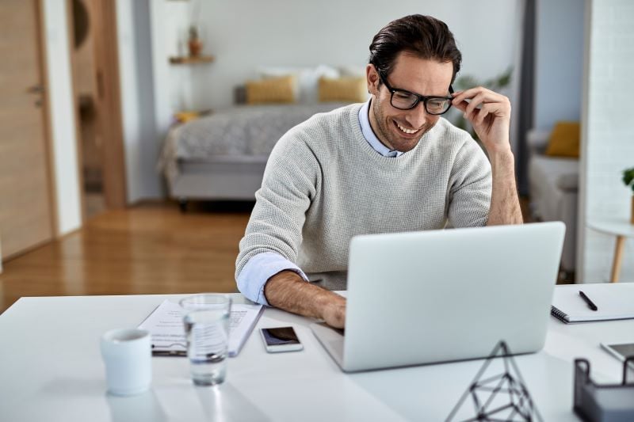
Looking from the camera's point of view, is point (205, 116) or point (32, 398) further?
point (205, 116)

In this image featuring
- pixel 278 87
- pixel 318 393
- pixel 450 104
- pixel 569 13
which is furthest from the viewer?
pixel 278 87

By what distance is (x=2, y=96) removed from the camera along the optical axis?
405 cm

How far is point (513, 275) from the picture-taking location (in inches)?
39.8

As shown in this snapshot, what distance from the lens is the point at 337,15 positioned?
7000mm

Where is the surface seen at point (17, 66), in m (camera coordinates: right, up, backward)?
(-1.72, 0.83, -4.20)

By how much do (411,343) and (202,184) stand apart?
4.55 metres

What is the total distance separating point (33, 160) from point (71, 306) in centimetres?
333

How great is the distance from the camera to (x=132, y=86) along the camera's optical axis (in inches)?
228

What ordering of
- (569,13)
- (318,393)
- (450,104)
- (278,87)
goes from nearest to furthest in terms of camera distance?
(318,393) → (450,104) → (569,13) → (278,87)

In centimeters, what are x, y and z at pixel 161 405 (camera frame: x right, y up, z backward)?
(-20, -25, -94)

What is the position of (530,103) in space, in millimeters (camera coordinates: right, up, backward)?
(1794, 905, -6141)

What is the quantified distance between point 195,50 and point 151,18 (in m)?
1.02

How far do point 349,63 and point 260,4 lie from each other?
1.04 meters

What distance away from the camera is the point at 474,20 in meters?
6.68

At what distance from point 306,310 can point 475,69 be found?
5845 mm

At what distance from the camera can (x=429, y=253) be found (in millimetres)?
957

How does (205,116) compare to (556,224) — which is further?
(205,116)

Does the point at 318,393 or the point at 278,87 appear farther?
the point at 278,87

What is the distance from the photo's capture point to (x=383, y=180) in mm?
1683

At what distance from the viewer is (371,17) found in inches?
273

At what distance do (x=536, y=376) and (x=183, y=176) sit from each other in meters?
4.66

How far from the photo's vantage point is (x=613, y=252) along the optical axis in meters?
3.31
